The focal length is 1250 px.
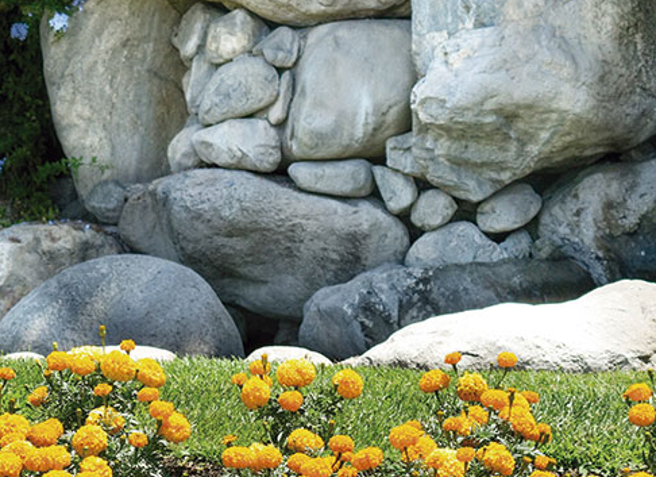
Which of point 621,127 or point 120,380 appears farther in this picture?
point 621,127

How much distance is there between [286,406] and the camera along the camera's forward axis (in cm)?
339

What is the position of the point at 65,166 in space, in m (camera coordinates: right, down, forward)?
(-1.87, -0.51, 8.89)

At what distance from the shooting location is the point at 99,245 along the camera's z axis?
27.9 feet

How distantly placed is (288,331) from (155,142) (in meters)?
1.82

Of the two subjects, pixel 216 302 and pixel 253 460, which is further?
pixel 216 302

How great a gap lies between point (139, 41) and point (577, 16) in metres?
3.20

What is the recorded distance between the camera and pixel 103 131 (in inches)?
351

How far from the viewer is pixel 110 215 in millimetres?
8785

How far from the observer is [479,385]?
11.3ft

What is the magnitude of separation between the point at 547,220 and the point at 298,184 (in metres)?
1.61

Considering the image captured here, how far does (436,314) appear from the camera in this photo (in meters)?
7.14

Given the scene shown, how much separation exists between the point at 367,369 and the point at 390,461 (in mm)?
1382

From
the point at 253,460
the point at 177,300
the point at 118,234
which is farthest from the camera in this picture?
the point at 118,234

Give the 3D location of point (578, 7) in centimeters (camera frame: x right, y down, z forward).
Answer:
(147, -135, 739)

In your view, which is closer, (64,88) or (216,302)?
(216,302)

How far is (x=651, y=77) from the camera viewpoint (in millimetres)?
7548

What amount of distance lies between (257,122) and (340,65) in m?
0.68

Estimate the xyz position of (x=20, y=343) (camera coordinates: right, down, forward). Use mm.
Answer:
(-1724, 591, 6972)

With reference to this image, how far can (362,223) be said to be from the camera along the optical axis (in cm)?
802

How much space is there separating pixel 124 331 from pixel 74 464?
354 centimetres

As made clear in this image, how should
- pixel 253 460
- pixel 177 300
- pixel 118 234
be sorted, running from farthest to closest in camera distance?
pixel 118 234 → pixel 177 300 → pixel 253 460

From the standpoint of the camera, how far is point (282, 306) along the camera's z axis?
8213 millimetres
